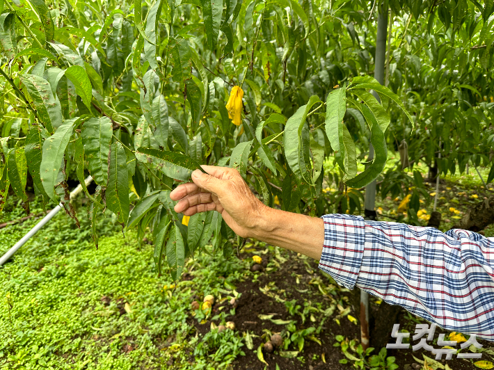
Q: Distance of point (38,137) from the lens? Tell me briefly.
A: 662 mm from the camera.
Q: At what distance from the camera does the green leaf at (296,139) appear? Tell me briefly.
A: Its depth is about 641 mm.
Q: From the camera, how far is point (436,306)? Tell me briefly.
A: The depth is 780 mm.
